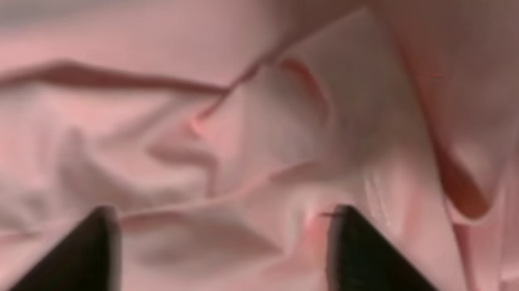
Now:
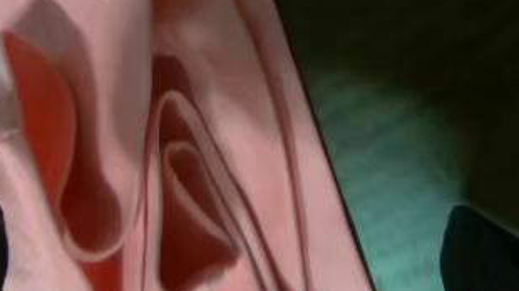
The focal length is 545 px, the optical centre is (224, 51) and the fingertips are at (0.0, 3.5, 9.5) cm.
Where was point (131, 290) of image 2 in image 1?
[478, 254]
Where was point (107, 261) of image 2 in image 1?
[466, 227]
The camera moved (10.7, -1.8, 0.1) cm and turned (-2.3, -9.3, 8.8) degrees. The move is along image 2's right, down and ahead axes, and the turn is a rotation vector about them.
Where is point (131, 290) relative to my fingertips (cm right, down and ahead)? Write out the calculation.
Match in image 1: (478, 254)
Lens distortion: small
Without the rotation = (478, 254) rotated by (2.3, 9.3, -8.8) degrees = (621, 197)
Parallax in x = 621 − 131 = 490 px
Pixels from centre = 621 − 224 = 397 px
Depth = (focal length × move right − pixels from centre × move ahead) / parallax = (545 × 10.7 − 397 × 0.1) / 490 = (5831.5 − 39.7) / 490 = 5791.8 / 490 = 11.8 cm
Right of the camera = (x − centre x) × depth / focal length = (131 − 224) × 11.8 / 545 = -2.0 cm
Down from the camera = (y − centre y) × depth / focal length = (290 − 51) × 11.8 / 545 = 5.2 cm
From the fingertips = (right, down, depth) − fingertips = (-2.0, 5.2, 11.8) − (0.0, 3.5, 9.5) = (-2.0, 1.7, 2.3) cm
Is that point where the fingertips would close? no
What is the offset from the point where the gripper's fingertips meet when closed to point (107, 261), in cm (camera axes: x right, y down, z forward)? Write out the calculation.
Match in image 1: (466, 227)
Lens distortion: small
Without the rotation = (466, 227) rotated by (2.3, 9.3, -8.8) degrees = (603, 170)
Parallax in x = 603 − 107 = 496 px
Pixels from centre = 603 − 224 = 379 px
Depth = (focal length × move right − pixels from centre × move ahead) / parallax = (545 × 10.7 − 379 × 0.1) / 496 = (5831.5 − 37.9) / 496 = 5793.6 / 496 = 11.7 cm
Right of the camera = (x − centre x) × depth / focal length = (107 − 224) × 11.7 / 545 = -2.5 cm
Down from the camera = (y − centre y) × depth / focal length = (261 − 51) × 11.7 / 545 = 4.5 cm
From the fingertips = (right, down, depth) − fingertips = (-2.5, 4.5, 11.7) − (0.0, 3.5, 9.5) = (-2.5, 1.0, 2.2) cm
Is that point where the fingertips would close? no
